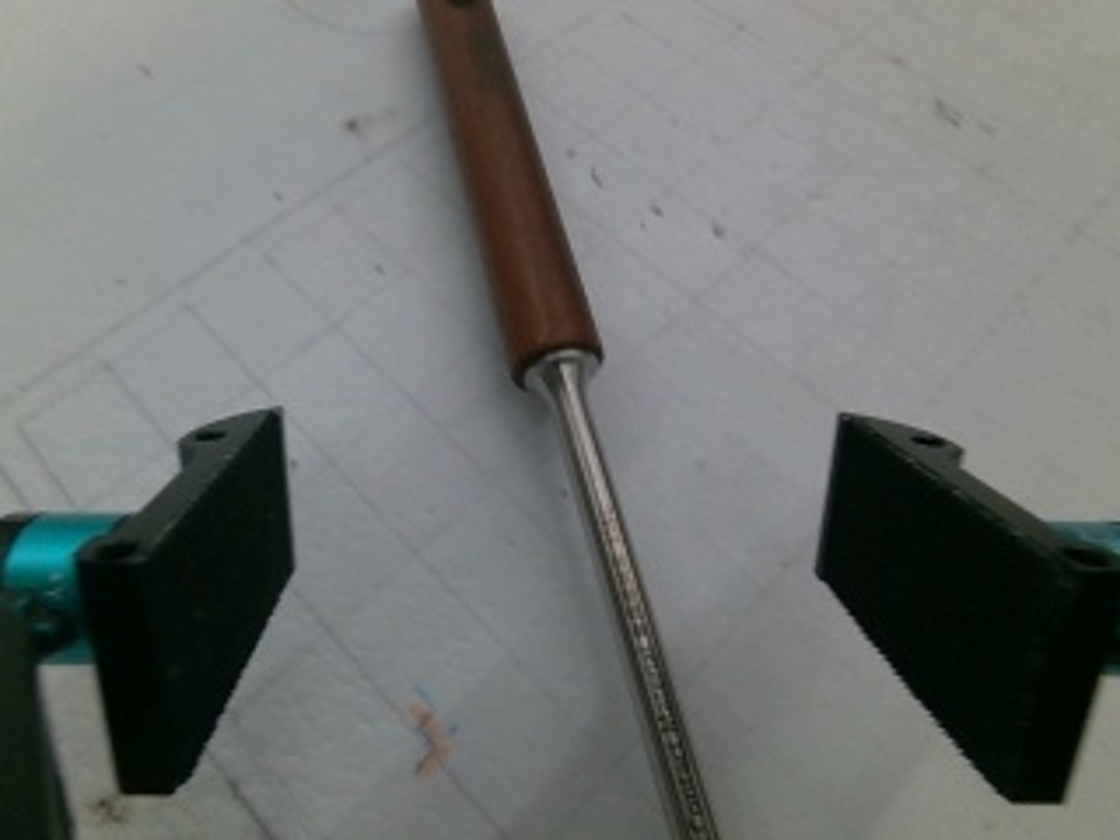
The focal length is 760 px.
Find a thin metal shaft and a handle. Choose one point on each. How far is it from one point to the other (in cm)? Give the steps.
Thin metal shaft: at (558, 376), depth ≈ 13.5 cm
Handle: at (540, 306), depth ≈ 13.8 cm
Offset in the image plane ≈ 1.3 cm
Depth offset = 13.8 - 13.5 = 0.3 cm
Total distance = √(offset in the image plane² + depth offset²) = √(1.3² + 0.3²) = 1.3 cm
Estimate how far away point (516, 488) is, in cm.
14.2
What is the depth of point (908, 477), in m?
0.084
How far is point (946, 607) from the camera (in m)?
0.078
